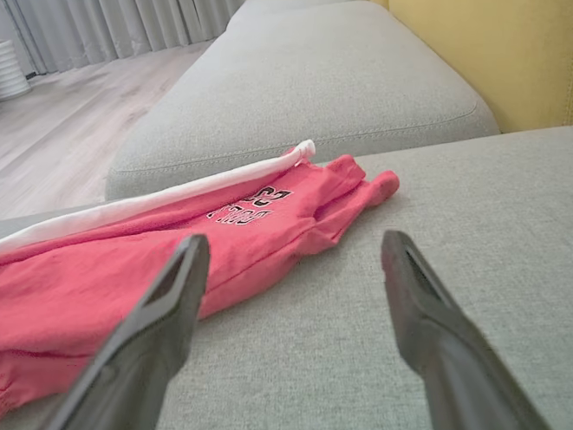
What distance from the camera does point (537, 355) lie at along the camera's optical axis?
18.3 centimetres

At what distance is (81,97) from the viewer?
2508mm

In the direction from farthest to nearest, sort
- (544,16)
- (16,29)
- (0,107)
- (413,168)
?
(16,29) → (0,107) → (544,16) → (413,168)

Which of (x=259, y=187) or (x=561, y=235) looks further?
(x=259, y=187)

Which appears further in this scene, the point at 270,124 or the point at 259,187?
the point at 270,124

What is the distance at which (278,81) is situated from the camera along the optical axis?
2.184 feet

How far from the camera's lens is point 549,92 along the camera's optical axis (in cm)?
50.3

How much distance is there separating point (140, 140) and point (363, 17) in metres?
0.69

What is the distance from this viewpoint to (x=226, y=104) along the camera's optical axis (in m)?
0.63

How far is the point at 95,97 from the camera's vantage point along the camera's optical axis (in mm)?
2438

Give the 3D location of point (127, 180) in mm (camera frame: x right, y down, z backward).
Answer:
(-213, -46, -575)

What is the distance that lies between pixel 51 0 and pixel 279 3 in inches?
100.08

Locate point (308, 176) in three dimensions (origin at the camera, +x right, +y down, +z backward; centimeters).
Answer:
(1.6, -2.9, -31.7)

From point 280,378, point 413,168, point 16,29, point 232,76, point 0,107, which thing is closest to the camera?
point 280,378

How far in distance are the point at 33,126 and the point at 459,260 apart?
2.45 meters

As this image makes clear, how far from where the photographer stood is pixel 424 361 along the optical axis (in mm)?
83

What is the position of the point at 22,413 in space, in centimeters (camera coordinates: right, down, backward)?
(-12.8, 9.7, -20.6)

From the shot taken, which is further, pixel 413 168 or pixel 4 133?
pixel 4 133

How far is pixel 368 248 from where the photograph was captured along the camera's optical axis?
10.38 inches

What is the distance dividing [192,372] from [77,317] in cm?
6.1

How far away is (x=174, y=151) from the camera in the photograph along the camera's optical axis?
574 mm

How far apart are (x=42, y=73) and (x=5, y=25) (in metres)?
0.42

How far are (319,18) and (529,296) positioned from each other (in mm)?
1060
